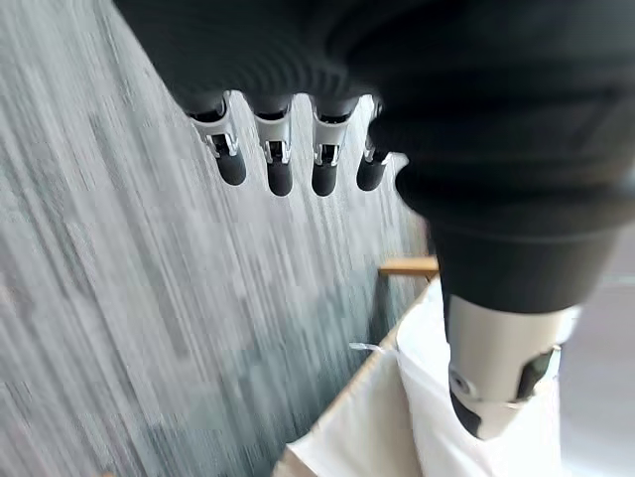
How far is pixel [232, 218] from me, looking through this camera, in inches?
roughly 28.6 inches
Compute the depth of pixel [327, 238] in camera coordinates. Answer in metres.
roughly 0.981 metres
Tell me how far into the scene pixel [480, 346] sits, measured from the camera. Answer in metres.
roughly 0.085 metres
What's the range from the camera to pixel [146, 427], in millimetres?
roughly 597 millimetres
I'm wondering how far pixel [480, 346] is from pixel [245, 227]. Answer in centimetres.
roughly 71.5 centimetres
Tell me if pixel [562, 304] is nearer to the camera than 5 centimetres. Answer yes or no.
no
